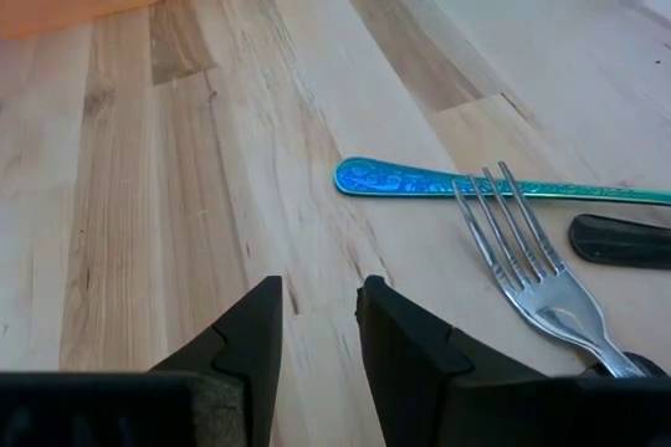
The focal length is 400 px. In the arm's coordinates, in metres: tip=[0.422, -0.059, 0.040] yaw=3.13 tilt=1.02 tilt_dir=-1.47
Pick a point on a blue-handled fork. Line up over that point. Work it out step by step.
Blue-handled fork: pixel (476, 186)
Going straight down, the gripper lands at: (331, 344)
Gap right in the image ≈ 0.060 m
Gap up in the image ≈ 0.057 m
Image right, in the arm's axes = (cos(yaw), sin(yaw)) = (cos(3.13), sin(3.13)) = (-1.000, 0.012)
Image up, in the arm's axes = (-sin(yaw), cos(yaw)) = (-0.012, -1.000)
Move = gap right × image right + gap up × image up = 0.060 × (-1.000, 0.012) + 0.057 × (-0.012, -1.000) = (-0.061, -0.056) m
New position = tip + move = (0.422, -0.059) + (-0.061, -0.056) = (0.361, -0.115) m
Distance to move = √((-0.061)² + (-0.056)²) = 0.083 m
Lined up to begin with (within 0.02 m)? 0.083 ≥ 0.02, so no
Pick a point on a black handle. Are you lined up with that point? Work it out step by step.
Black handle: pixel (621, 242)
Going straight down, the gripper lands at: (331, 344)
Gap right in the image ≈ 0.103 m
Gap up in the image ≈ 0.028 m
Image right, in the arm's axes = (cos(yaw), sin(yaw)) = (cos(3.13), sin(3.13)) = (-1.000, 0.012)
Image up, in the arm's axes = (-sin(yaw), cos(yaw)) = (-0.012, -1.000)
Move = gap right × image right + gap up × image up = 0.103 × (-1.000, 0.012) + 0.028 × (-0.012, -1.000) = (-0.103, -0.027) m
New position = tip + move = (0.422, -0.059) + (-0.103, -0.027) = (0.319, -0.086) m
Distance to move = √((-0.103)² + (-0.027)²) = 0.106 m
Lined up (within 0.02 m)? 0.106 ≥ 0.02, so no
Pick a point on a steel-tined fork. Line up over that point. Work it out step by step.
Steel-tined fork: pixel (538, 273)
Going straight down, the gripper lands at: (331, 344)
Gap right in the image ≈ 0.073 m
Gap up in the image ≈ 0.020 m
Image right, in the arm's axes = (cos(yaw), sin(yaw)) = (cos(3.13), sin(3.13)) = (-1.000, 0.012)
Image up, in the arm's axes = (-sin(yaw), cos(yaw)) = (-0.012, -1.000)
Move = gap right × image right + gap up × image up = 0.073 × (-1.000, 0.012) + 0.020 × (-0.012, -1.000) = (-0.073, -0.019) m
New position = tip + move = (0.422, -0.059) + (-0.073, -0.019) = (0.349, -0.078) m
Distance to move = √((-0.073)² + (-0.019)²) = 0.075 m
Lined up to begin with (within 0.02 m)? 0.075 ≥ 0.02, so no
